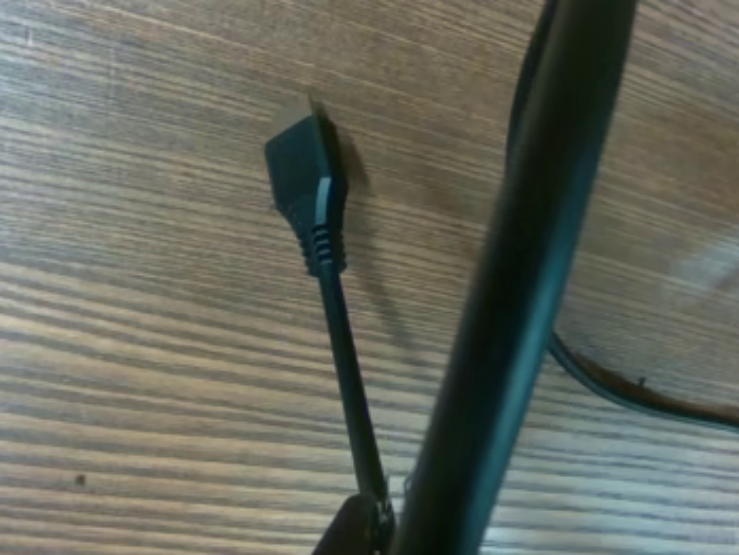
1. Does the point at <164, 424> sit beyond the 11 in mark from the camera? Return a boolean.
False
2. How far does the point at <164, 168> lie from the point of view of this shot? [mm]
That's 199 mm.
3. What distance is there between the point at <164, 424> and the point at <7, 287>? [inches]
Looks like 2.4 in.
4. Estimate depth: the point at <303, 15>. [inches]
About 7.8 in from the camera.
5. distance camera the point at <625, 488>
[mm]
It's 278 mm away.
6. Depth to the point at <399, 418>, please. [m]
Depth: 0.241 m.
